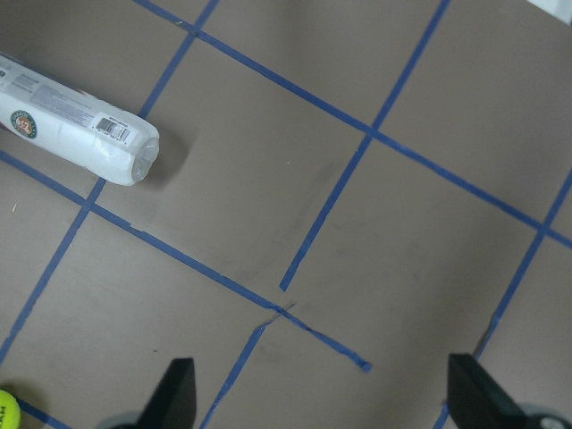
Input: which is nearer, the point at (180, 373) or the point at (287, 264)
Output: That would be the point at (180, 373).
Input: Please estimate how far the point at (177, 280) lies from the point at (287, 264).
Output: 5.0 inches or so.
Input: How far do you reckon the point at (335, 257) is from the point at (299, 22)?
Output: It comes to 11.1 inches.
Input: Find the distance between the point at (299, 22) and the camera.
Output: It's roughly 19.5 inches from the lens.
Input: camera to the point at (46, 15) distance pls
Output: Approximately 19.2 inches.
Input: What's the range from the camera to the point at (182, 225)?
Output: Maybe 19.0 inches.
Input: dist the point at (46, 15) to the point at (182, 225)?
Output: approx 11.7 inches
